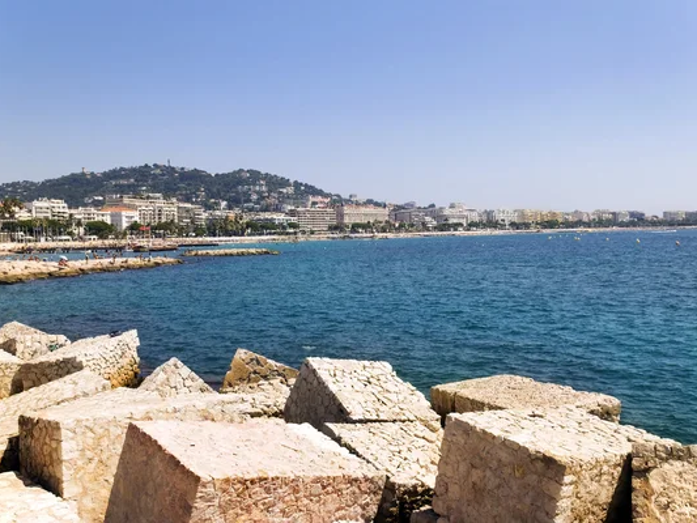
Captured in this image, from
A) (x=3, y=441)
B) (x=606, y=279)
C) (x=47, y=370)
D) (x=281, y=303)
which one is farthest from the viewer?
(x=606, y=279)

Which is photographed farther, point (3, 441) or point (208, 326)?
point (208, 326)

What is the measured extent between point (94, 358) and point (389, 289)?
32662 millimetres

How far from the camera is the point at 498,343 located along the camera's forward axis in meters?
22.3

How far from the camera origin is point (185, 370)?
39.5 ft

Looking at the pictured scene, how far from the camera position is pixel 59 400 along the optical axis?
827 centimetres

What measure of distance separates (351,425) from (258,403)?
6.50 feet

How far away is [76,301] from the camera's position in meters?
38.5

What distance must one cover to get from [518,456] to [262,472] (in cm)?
212

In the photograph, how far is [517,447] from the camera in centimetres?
493

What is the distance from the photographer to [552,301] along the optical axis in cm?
3468

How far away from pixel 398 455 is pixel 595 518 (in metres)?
2.27

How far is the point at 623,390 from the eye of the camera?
51.4 feet

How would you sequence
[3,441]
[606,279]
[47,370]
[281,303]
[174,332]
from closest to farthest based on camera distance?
1. [3,441]
2. [47,370]
3. [174,332]
4. [281,303]
5. [606,279]

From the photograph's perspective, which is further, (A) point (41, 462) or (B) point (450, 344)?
(B) point (450, 344)

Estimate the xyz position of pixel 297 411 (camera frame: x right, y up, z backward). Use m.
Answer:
(-0.71, -2.09, -8.39)

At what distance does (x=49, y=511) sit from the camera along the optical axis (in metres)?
5.92

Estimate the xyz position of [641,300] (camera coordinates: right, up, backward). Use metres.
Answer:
(16.86, -2.23, -34.42)

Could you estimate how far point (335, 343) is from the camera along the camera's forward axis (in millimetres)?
22915

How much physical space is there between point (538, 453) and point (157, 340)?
2131 cm

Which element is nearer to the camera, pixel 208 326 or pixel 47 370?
pixel 47 370

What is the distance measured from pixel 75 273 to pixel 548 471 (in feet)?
208

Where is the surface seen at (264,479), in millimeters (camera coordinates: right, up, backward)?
(-687, -1789, -4955)
